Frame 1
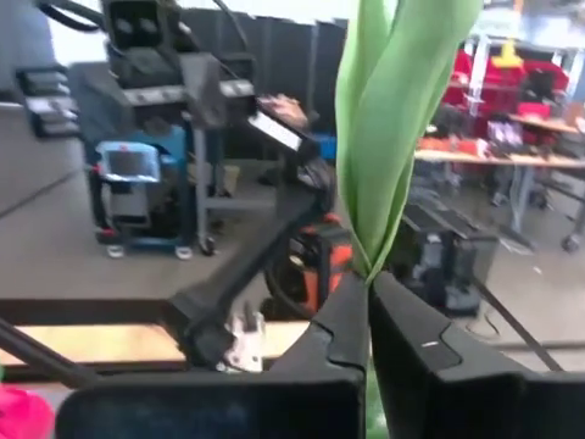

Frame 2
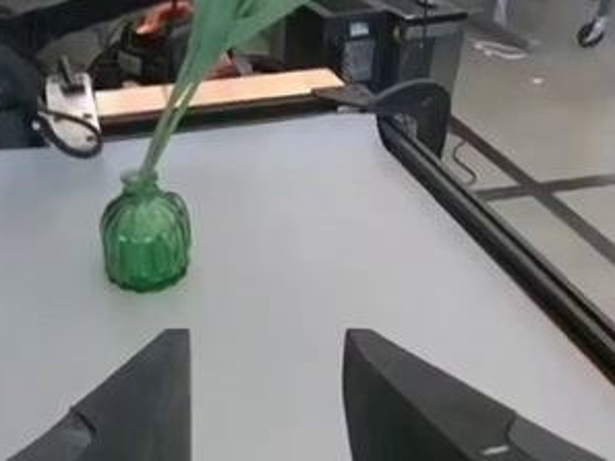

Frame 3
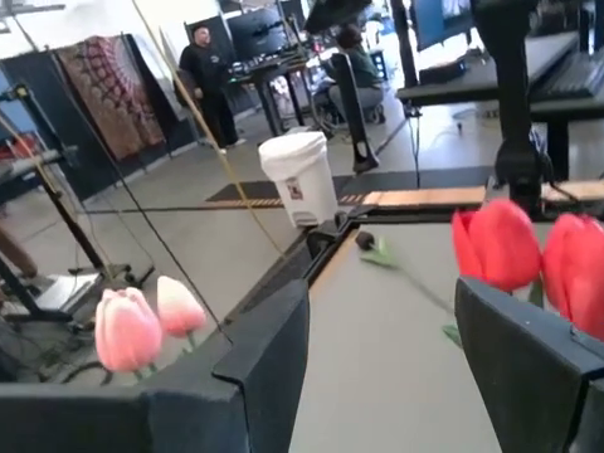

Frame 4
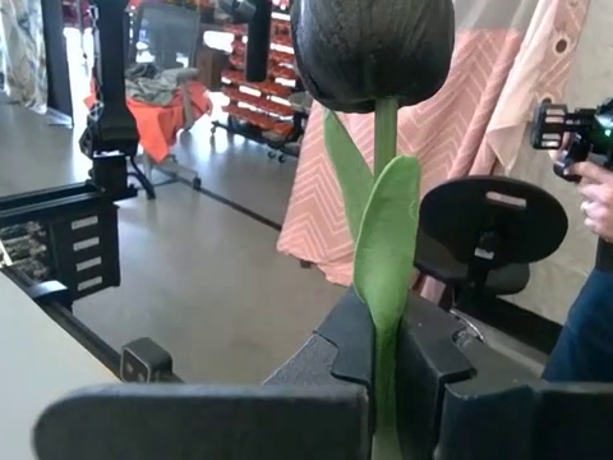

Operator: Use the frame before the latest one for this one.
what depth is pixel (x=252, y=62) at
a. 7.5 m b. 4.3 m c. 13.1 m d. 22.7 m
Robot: b
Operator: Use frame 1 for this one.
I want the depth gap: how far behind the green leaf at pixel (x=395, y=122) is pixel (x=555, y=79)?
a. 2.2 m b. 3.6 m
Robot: b
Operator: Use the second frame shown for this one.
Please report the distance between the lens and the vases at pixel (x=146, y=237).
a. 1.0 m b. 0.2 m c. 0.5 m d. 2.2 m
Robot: c
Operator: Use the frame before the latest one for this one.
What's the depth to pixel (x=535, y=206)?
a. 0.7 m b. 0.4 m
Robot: a
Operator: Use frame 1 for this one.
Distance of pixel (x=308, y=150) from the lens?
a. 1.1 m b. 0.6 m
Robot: b
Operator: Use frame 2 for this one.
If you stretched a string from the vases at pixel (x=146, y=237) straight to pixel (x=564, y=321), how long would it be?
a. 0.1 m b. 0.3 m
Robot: b
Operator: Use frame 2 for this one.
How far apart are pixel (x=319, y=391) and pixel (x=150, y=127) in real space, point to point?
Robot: 0.4 m
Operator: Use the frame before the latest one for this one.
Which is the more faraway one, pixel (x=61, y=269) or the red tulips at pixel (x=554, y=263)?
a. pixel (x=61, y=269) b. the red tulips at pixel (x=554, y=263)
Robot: a
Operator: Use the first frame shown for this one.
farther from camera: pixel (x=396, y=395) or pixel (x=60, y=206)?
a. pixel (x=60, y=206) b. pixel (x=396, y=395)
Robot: a
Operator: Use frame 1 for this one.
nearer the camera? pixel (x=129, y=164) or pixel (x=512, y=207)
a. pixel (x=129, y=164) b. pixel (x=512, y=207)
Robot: a
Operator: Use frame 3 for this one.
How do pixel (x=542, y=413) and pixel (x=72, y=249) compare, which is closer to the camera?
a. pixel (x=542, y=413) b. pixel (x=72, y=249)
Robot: a
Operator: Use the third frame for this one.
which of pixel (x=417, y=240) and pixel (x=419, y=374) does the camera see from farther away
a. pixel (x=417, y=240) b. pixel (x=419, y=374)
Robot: a
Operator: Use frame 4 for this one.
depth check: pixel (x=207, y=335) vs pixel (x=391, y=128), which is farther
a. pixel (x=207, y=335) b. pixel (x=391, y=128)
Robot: a
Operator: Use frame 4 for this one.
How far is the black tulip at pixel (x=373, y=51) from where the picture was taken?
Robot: 0.1 m
